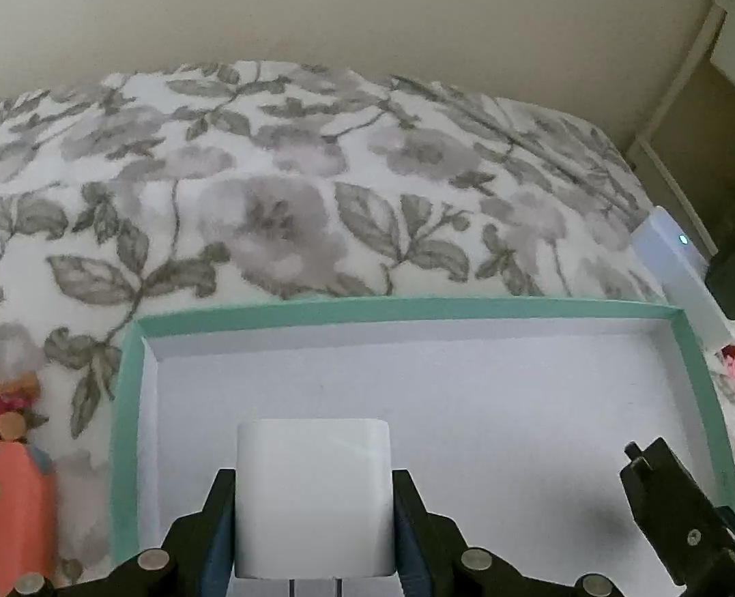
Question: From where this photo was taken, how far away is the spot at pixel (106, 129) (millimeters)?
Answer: 235

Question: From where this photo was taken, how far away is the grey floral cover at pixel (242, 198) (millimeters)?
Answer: 201

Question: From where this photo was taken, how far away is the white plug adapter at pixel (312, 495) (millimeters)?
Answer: 90

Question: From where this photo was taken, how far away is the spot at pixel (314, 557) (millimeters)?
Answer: 84

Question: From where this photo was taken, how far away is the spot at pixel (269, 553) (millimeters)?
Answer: 84

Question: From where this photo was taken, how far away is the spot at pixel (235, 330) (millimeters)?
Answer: 149

